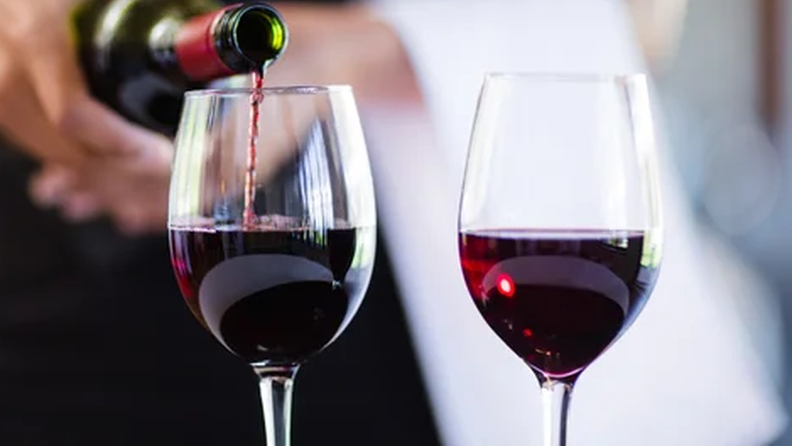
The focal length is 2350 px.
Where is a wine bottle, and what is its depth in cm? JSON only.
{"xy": [169, 48], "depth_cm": 102.7}
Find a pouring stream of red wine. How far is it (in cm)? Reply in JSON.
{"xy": [252, 147], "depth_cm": 91.1}
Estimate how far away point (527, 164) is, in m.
0.908
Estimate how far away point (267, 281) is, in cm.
92.6
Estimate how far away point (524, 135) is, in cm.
90.5
